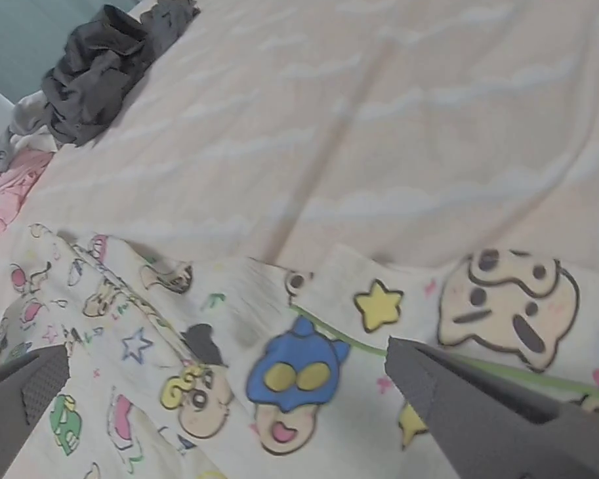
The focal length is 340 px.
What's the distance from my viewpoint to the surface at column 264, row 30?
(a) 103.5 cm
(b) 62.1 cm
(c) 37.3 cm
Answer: (c) 37.3 cm
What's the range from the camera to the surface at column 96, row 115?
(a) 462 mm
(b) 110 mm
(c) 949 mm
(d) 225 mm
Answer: (a) 462 mm
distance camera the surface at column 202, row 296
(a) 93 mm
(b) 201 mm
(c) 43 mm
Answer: (b) 201 mm
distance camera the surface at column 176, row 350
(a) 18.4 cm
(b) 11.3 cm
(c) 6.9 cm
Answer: (a) 18.4 cm
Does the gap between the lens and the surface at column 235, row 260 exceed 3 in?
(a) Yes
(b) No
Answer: (a) Yes
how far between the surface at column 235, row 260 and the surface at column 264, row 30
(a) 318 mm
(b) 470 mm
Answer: (a) 318 mm
